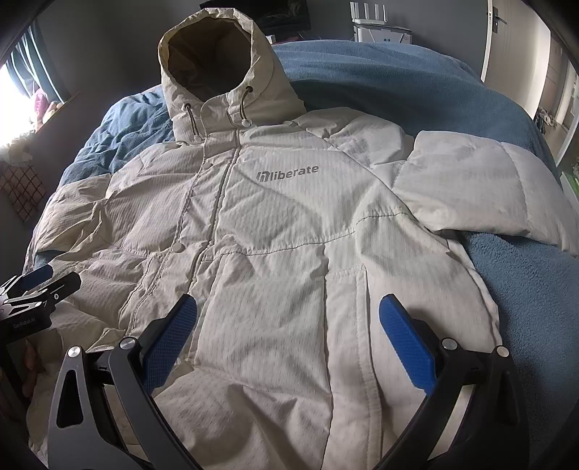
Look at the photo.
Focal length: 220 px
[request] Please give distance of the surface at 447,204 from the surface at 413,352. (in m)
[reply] My estimate is 0.133 m.
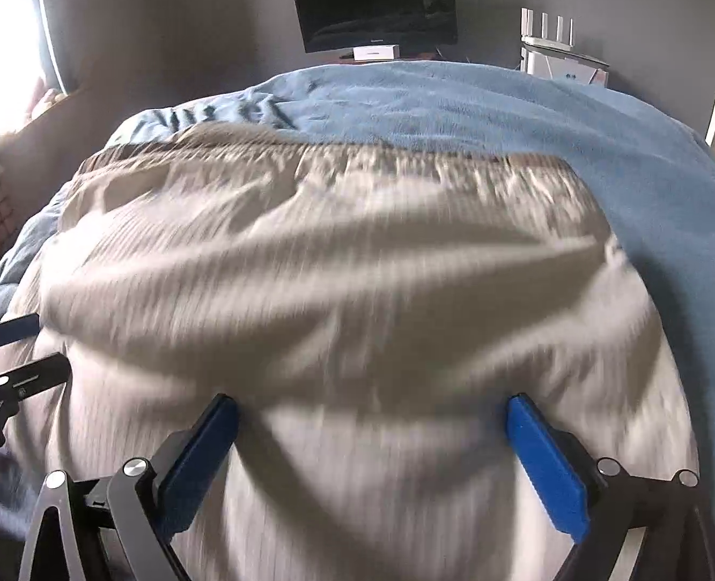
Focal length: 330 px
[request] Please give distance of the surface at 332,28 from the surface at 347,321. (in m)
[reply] My estimate is 1.573 m.
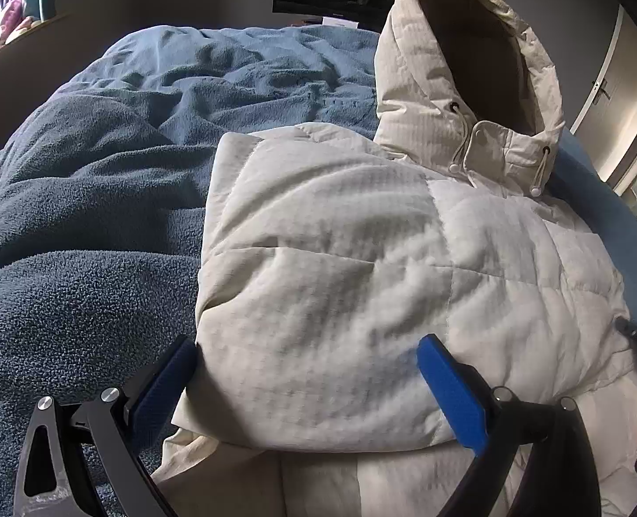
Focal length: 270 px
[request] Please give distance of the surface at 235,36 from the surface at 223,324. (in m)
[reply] My estimate is 0.648 m.
